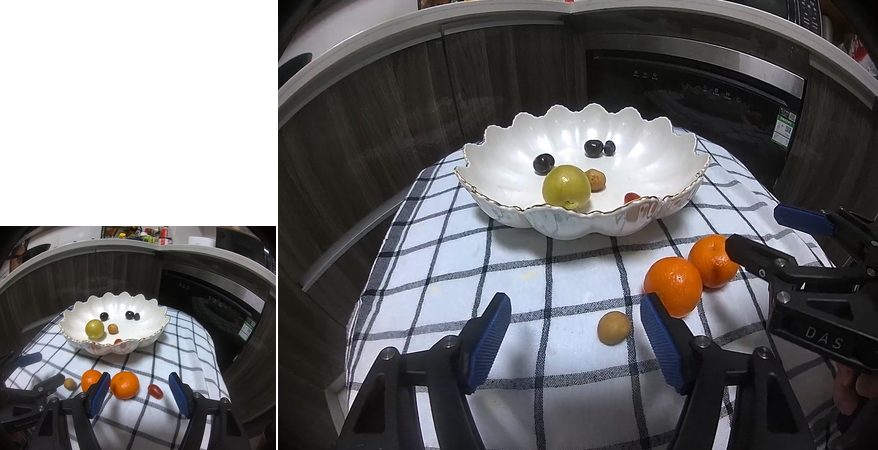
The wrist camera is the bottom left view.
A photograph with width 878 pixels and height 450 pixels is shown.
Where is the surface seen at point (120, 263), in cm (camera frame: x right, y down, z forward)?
(-10.8, -45.3, 45.6)

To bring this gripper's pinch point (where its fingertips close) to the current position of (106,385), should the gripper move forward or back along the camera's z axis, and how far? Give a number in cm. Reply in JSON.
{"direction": "back", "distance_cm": 2.8}

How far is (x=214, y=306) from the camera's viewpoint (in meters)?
0.34

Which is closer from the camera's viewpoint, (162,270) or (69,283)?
(69,283)

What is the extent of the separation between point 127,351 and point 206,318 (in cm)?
41.2

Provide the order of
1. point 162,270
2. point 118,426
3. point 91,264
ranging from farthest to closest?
point 162,270 > point 91,264 > point 118,426

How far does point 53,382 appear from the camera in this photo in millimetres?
95

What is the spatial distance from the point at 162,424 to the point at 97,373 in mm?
129

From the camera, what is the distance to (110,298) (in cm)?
35.4

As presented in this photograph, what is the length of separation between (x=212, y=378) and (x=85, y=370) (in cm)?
26.8

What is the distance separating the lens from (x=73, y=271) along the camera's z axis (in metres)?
0.37

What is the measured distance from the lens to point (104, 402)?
5.86 inches

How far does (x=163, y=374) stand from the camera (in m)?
0.20

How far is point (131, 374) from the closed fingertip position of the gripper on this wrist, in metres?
0.03

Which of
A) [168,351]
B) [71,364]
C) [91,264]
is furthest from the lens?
[91,264]

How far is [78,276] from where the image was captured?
0.40 metres

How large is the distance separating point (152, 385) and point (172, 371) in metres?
0.06

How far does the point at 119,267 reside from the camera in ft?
1.56

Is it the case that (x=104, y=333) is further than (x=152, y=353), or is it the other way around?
(x=104, y=333)

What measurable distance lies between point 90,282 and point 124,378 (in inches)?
21.79

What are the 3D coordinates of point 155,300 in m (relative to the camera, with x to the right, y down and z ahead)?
(0.049, -0.141, 0.317)

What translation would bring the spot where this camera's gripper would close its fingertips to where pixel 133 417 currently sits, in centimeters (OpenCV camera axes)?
(-1.0, 7.5, 0.5)

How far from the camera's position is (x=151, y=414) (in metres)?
0.14

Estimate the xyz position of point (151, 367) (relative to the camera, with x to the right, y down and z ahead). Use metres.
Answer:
(0.025, 0.047, 0.211)

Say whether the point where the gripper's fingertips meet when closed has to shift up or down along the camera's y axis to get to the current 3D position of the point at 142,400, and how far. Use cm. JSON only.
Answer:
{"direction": "down", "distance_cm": 5.6}

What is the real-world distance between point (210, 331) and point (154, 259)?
54.4cm
